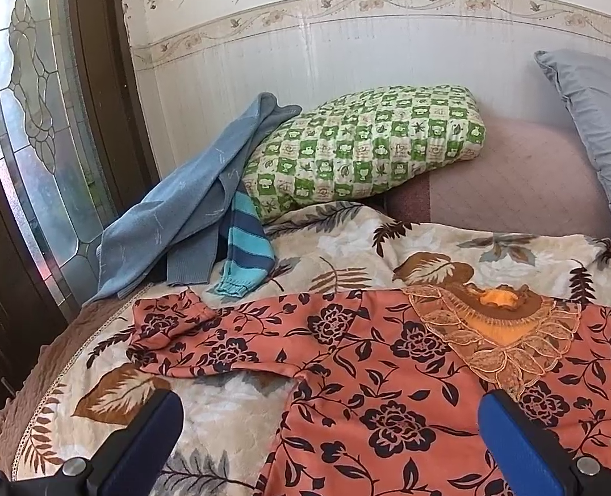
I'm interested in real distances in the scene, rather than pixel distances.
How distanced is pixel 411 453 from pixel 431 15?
40.40 inches

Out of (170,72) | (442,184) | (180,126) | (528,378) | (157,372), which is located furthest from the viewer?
(180,126)

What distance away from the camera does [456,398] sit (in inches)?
13.16

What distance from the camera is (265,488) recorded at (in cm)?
26.1

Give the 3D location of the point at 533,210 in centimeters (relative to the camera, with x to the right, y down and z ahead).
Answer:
(49.3, -9.6, 64.2)

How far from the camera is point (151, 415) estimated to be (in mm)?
87

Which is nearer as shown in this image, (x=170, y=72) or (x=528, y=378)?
(x=528, y=378)

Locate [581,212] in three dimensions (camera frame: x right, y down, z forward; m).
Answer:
(0.603, -0.101, 0.592)

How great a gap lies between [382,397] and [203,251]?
17.30 inches

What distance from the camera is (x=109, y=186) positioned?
103.5 cm

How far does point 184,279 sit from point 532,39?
108.2 centimetres

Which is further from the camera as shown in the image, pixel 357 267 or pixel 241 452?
pixel 357 267

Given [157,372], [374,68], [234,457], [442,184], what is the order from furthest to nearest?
[374,68]
[442,184]
[157,372]
[234,457]

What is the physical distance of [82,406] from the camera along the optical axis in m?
0.373

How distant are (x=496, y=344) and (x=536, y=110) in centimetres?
79.6

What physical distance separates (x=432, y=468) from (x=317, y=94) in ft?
3.334

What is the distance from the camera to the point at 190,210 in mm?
623

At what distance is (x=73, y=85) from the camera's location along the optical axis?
825mm

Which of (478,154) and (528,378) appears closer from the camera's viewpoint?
(528,378)

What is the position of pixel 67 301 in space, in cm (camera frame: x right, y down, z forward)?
(-72.9, 13.5, 87.5)

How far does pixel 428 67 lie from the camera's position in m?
0.860

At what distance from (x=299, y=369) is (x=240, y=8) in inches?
42.95

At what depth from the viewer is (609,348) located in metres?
0.332
